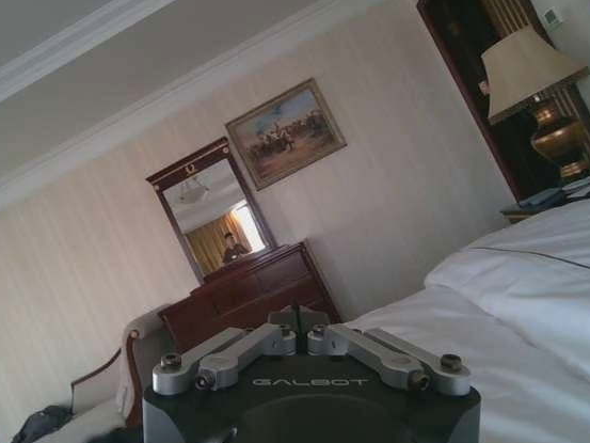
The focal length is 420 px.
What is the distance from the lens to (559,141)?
1.96 metres

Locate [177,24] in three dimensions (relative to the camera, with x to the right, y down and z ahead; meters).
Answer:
(-0.769, -1.293, 2.691)

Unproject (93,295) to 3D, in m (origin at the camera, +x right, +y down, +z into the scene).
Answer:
(-1.738, 0.636, 3.508)

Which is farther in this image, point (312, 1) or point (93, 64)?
point (312, 1)

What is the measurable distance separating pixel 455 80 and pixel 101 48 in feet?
8.28

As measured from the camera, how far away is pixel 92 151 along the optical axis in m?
3.51

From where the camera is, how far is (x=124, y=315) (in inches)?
136.96

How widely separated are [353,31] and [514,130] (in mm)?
1443

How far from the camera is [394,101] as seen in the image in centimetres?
333.7

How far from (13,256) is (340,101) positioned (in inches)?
123.71

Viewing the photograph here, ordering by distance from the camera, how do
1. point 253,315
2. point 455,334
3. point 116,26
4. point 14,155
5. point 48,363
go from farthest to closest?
point 48,363, point 14,155, point 253,315, point 116,26, point 455,334

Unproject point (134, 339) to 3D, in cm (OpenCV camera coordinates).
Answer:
(-106.5, 78.9, 272.1)

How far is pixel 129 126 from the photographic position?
3478mm

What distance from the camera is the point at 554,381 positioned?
1.897ft

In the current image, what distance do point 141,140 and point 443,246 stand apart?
8.579 feet

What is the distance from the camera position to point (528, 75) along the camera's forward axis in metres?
1.89

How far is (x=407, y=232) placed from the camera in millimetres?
3317

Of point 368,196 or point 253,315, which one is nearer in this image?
point 253,315

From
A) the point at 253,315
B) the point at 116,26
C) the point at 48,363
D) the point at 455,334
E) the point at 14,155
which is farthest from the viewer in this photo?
the point at 48,363

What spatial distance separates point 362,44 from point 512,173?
1522mm

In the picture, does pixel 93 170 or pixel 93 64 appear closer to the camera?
pixel 93 64

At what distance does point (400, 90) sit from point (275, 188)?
4.117ft

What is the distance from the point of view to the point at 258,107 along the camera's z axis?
3414 mm
